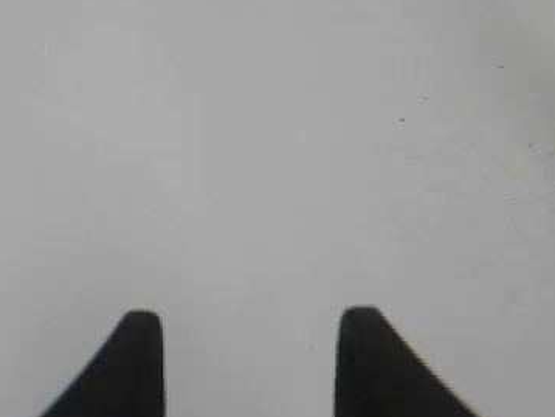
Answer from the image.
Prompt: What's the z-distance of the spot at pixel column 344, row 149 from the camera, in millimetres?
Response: 506 mm.

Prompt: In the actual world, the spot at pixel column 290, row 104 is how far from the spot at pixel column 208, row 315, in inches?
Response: 7.0 in.

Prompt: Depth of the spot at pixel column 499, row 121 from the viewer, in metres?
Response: 0.517 m.

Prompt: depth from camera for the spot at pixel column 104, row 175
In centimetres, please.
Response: 50.0 cm.

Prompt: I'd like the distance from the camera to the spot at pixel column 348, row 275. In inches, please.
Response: 17.5 in.

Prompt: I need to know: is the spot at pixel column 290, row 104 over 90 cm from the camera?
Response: No.

